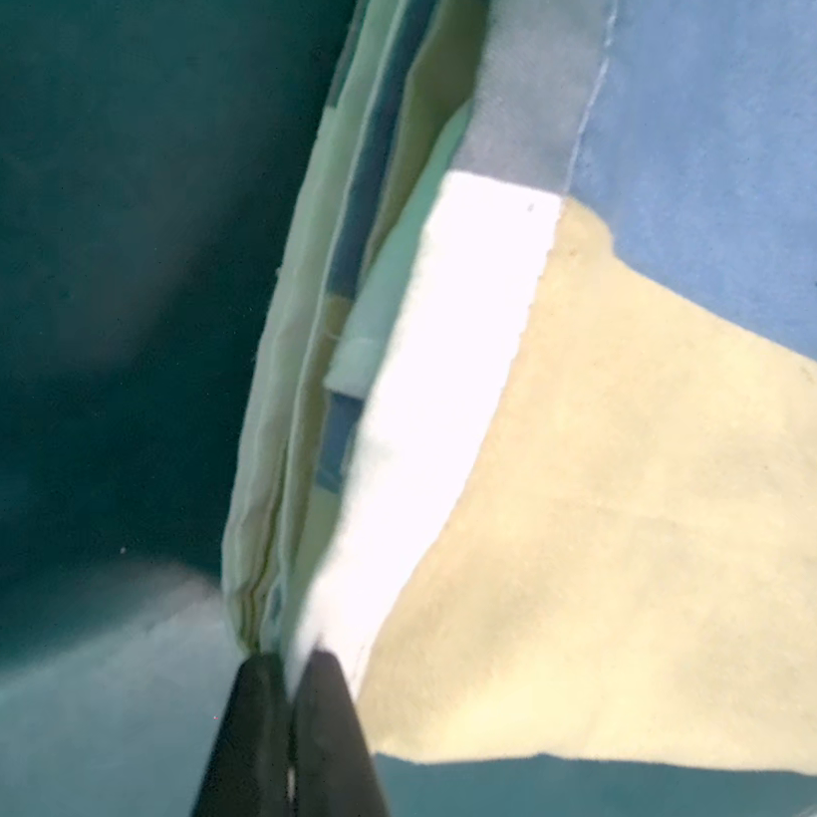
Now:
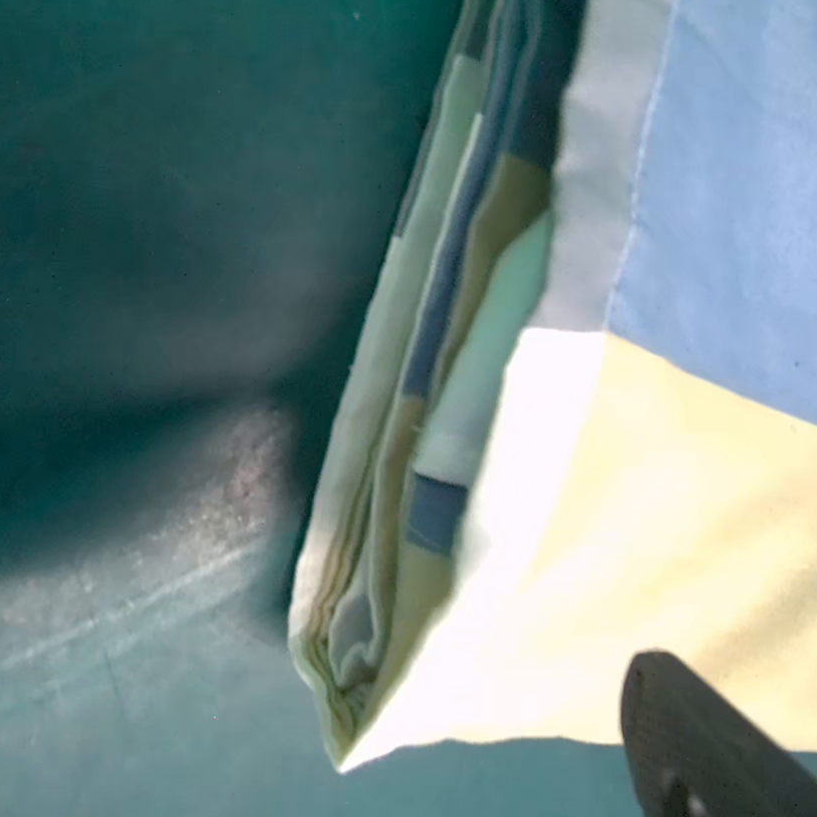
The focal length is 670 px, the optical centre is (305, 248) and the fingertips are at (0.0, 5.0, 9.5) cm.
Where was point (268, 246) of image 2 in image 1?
[127, 227]
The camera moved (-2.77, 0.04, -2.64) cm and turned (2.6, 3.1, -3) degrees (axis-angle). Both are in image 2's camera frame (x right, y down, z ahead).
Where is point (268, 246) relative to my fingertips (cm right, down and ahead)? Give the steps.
In image 1: (127, 227)
Lens distortion: small
With the camera's turn undone = (127, 227) rotated by (-2.6, -3.1, 3) degrees = (88, 247)
Disparity in x = 88 − 268 = -180 px
Pixels from centre = 88 − 305 = -217 px
Depth = (focal length × move right − pixels from centre × move ahead) / disparity = (670 × (-2.77) − (-217) × (-2.64)) / (-180) = (-1855.9 − 572.88) / (-180) = -2428.78 / (-180) = 13.5 cm
Right of the camera = (x − centre x) × depth / focal length = (268 − 305) × 13.5 / 670 = -0.7 cm
Down from the camera = (y − centre y) × depth / focal length = (246 − 248) × 13.5 / 670 = 0.0 cm
Offset = (right, down, depth) − fingertips = (-0.7, 0.0, 13.5) − (0.0, 5.0, 9.5) = (-0.7, -5.0, 4.0) cm
Is that point where the fingertips would close? no
